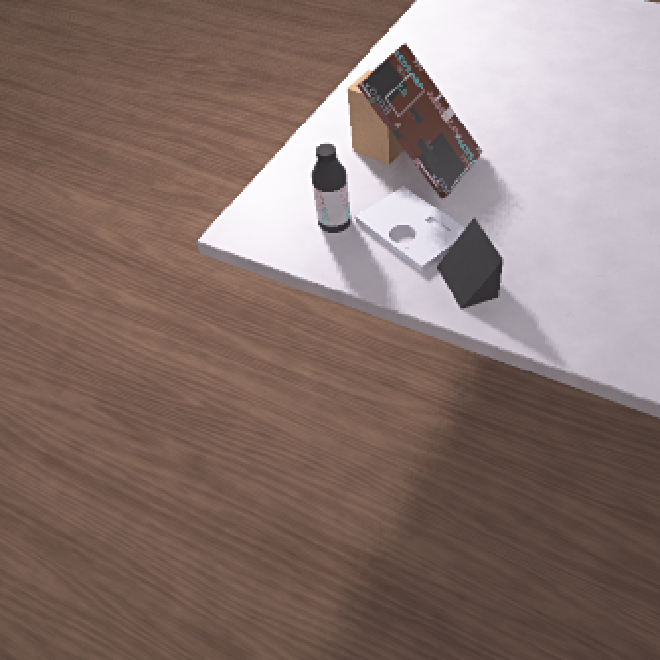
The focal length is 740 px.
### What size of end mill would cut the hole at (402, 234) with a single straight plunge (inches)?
approximately 1.6 inches

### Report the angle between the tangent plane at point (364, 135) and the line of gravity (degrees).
approximately 0 degrees

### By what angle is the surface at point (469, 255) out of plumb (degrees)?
approximately 36 degrees

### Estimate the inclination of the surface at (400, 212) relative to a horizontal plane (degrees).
approximately 0 degrees

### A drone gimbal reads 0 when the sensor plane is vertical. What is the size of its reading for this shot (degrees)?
approximately 51 degrees

